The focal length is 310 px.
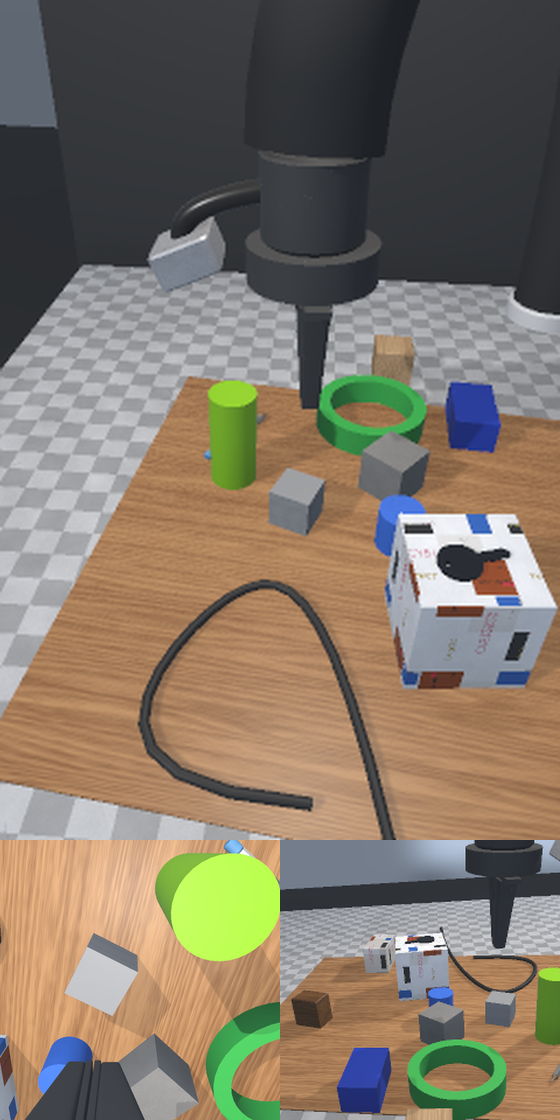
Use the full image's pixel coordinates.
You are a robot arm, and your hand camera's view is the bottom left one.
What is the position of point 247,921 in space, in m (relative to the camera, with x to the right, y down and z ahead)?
(0.038, -0.021, 0.113)

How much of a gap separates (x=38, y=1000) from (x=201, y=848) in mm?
144

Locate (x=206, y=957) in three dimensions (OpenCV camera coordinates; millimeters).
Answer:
(25, -9, 118)

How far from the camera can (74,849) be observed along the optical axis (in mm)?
177

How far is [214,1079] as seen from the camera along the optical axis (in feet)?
0.701

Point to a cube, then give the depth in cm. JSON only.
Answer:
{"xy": [103, 974], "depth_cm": 17.4}

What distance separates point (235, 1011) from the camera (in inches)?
8.71

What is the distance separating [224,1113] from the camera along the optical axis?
0.225m

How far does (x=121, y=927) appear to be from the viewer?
0.196m

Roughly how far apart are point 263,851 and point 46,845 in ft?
0.411

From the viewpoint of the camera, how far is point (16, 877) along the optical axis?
7.15 inches

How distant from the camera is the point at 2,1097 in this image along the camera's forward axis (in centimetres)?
21.7

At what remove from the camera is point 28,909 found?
18.9cm

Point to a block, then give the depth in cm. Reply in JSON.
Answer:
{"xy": [159, 1080], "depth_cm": 19.5}

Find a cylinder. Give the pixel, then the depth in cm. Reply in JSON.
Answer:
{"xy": [219, 903], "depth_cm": 11.1}

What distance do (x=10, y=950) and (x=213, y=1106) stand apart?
0.198 meters
